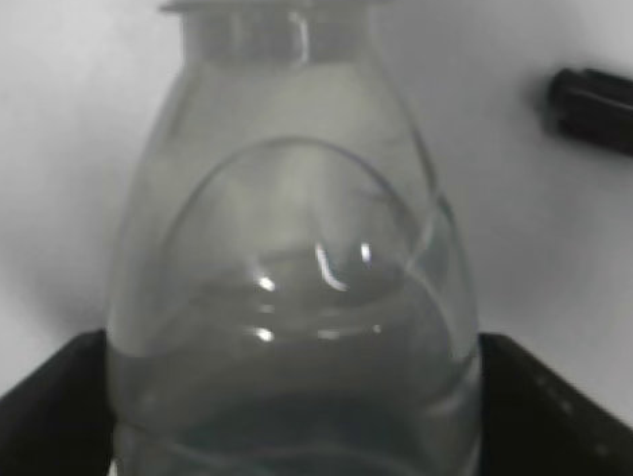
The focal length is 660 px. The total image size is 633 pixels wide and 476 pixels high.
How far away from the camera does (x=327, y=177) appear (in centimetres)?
13.2

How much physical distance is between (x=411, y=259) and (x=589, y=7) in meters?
0.06

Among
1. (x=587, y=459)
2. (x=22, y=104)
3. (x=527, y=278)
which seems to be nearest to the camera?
(x=587, y=459)

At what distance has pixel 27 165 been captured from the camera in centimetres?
12.9

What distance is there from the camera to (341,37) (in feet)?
0.41

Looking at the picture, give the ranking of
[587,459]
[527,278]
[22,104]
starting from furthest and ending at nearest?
[527,278] → [22,104] → [587,459]

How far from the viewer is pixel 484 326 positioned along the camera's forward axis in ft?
0.49

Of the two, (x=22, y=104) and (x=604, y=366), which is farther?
(x=604, y=366)

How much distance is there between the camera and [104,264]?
5.43 inches

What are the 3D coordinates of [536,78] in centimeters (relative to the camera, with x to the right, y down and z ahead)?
(4.3, -3.1, 13.1)

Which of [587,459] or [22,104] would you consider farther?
[22,104]

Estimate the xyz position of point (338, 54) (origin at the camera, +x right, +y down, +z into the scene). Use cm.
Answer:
(0.4, -3.5, 12.6)

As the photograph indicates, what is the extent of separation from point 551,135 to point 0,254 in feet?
0.38

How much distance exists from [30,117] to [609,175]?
0.384ft

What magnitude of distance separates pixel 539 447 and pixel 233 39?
85mm

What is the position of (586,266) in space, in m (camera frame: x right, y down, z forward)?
(0.058, 0.006, 0.147)

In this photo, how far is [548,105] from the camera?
133 millimetres

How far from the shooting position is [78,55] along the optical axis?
122 mm

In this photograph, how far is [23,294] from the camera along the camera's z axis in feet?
0.46

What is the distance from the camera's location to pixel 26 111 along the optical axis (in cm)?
12.5
